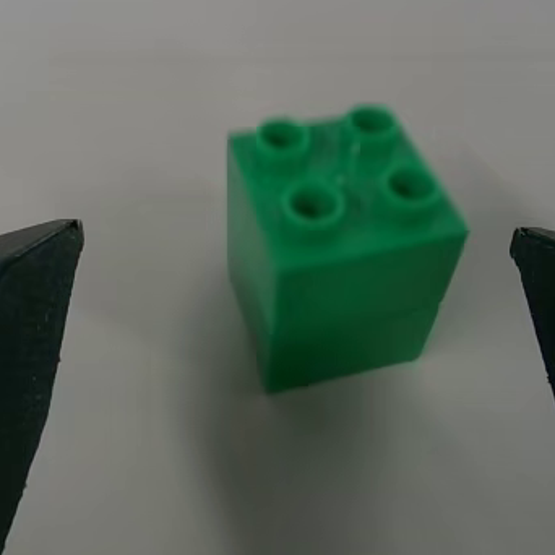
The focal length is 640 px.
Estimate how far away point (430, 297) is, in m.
0.120
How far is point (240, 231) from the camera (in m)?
0.127
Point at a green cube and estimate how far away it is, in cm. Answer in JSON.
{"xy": [339, 239], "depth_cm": 11.0}
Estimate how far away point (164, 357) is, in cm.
12.8
